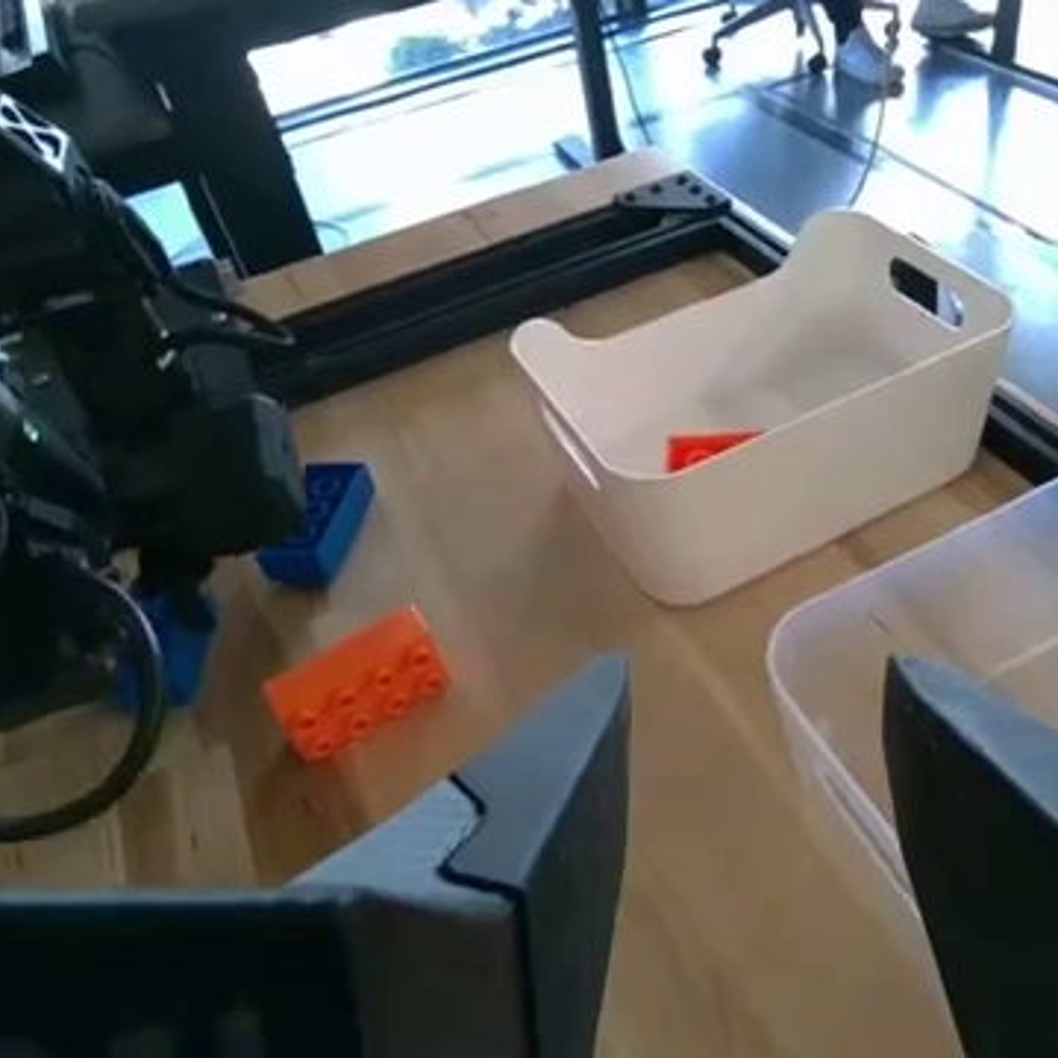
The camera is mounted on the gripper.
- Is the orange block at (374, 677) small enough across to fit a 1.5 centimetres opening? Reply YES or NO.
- NO
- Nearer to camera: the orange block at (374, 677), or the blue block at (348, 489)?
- the orange block
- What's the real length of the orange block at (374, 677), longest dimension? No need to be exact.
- 6 centimetres
